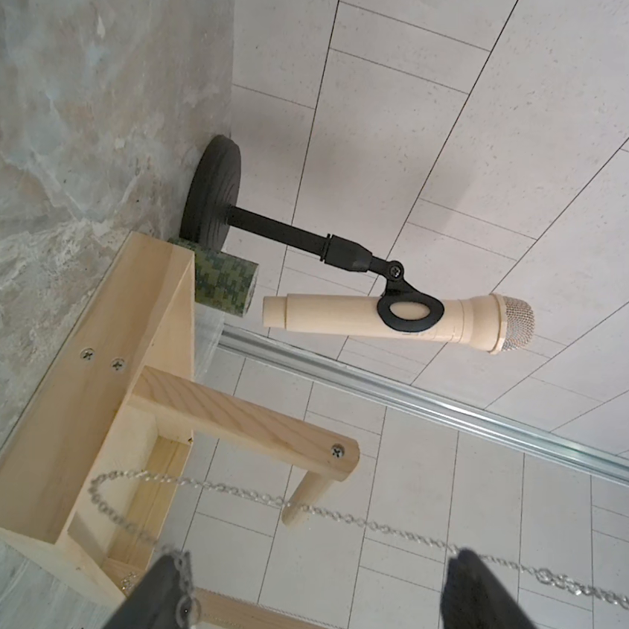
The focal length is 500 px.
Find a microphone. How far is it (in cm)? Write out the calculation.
Pixel: (490, 322)
Opposite edges: (263, 324), (534, 324)
Apparent span = 534 − 263 = 271 px
True span ≈ 22.5 cm
Distance = focal length × true span ÷ apparent span = 500 × 22.5 ÷ 271 = 41.5 cm
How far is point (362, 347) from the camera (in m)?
0.770
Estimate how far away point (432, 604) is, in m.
0.724
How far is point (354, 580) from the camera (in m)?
0.711
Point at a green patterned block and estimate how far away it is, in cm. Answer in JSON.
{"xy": [222, 272], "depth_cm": 34.5}
